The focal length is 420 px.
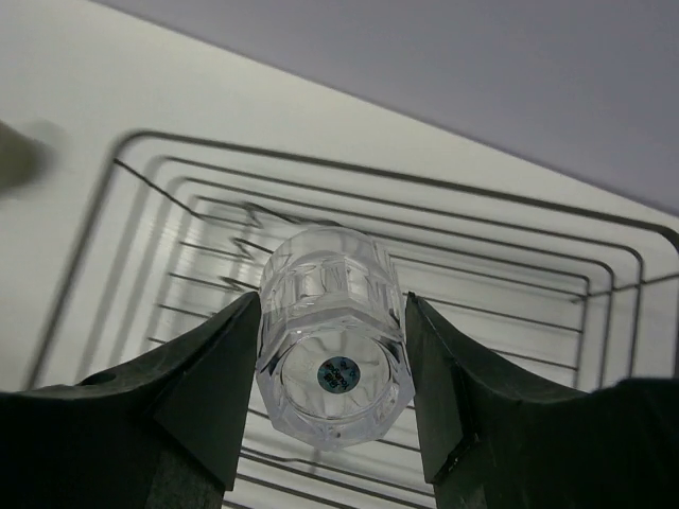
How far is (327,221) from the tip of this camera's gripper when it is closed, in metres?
0.254

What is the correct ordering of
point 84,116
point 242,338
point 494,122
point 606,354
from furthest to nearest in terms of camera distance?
point 84,116, point 494,122, point 606,354, point 242,338

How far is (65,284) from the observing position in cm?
29.3

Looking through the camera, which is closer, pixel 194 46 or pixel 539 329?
pixel 539 329

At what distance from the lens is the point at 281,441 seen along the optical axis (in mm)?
364

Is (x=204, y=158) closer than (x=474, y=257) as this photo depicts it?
No

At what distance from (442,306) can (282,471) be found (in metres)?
0.200

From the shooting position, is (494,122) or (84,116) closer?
(494,122)

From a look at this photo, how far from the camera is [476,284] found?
37.5cm

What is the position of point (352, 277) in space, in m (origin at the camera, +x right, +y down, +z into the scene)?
(0.002, 0.009, 0.144)

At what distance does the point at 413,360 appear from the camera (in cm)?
13.0

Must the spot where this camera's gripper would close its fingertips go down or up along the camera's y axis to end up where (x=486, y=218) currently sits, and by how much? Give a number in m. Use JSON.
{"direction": "up", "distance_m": 0.050}

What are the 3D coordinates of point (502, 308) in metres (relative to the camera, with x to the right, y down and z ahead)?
(0.137, 0.049, 0.368)

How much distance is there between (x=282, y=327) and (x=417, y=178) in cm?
29.8

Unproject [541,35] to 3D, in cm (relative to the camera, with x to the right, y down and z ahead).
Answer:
(19.8, -22.2, 42.1)

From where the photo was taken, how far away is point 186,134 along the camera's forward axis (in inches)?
17.06

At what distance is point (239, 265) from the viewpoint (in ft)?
1.303

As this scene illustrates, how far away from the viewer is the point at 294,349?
0.429 feet

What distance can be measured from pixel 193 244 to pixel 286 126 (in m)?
0.151

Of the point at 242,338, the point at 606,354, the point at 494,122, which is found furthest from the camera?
the point at 494,122

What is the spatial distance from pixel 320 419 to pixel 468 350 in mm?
67

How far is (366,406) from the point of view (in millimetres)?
138

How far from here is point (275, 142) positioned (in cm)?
42.3

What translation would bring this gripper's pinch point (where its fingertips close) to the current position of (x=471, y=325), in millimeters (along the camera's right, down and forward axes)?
(114, 45, 218)

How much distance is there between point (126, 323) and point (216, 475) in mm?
349

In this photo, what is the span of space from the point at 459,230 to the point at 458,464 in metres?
0.327

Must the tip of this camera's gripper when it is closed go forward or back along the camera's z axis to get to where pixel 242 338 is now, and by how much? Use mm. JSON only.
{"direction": "back", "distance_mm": 27}
